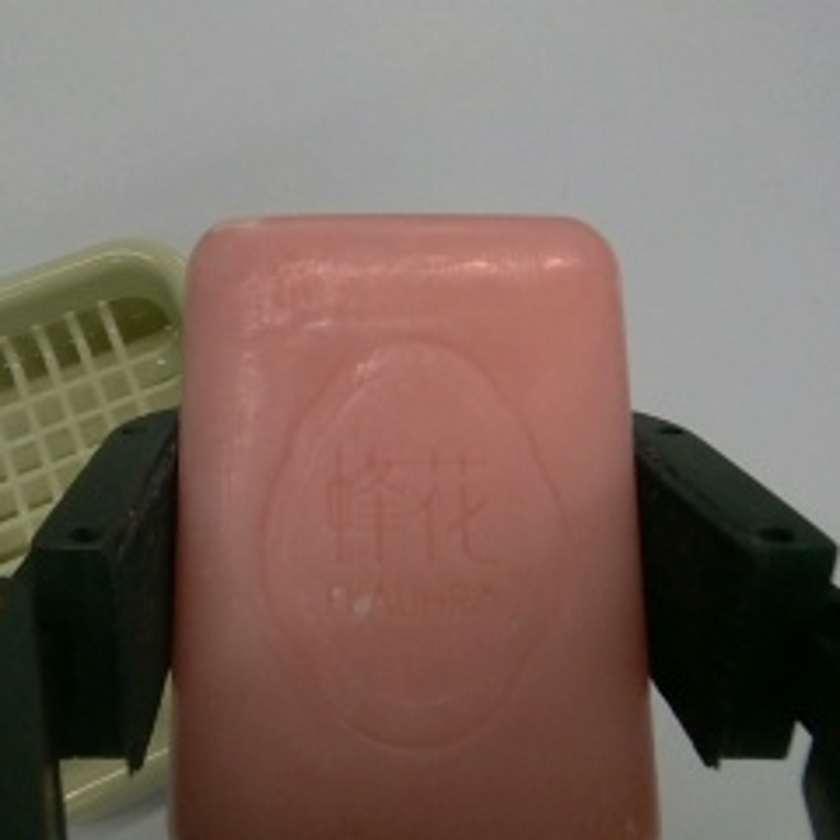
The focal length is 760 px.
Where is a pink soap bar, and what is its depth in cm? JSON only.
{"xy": [411, 635], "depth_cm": 7.7}
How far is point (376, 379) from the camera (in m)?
0.081
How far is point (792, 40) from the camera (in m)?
0.269
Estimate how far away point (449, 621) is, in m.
0.078
